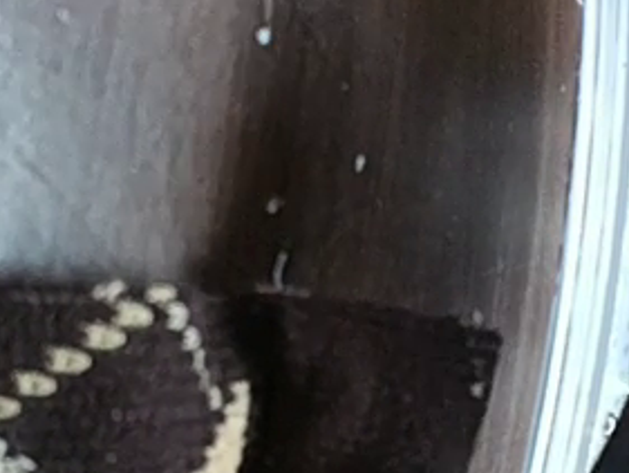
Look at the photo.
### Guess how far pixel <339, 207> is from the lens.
About 10.5 cm from the camera.

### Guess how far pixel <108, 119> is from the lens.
About 6.9 cm from the camera.

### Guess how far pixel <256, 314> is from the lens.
About 8.2 cm from the camera.

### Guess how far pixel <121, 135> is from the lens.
About 7.1 cm from the camera.

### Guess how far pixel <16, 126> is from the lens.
About 6.0 cm from the camera.

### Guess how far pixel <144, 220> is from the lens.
About 7.4 cm from the camera.

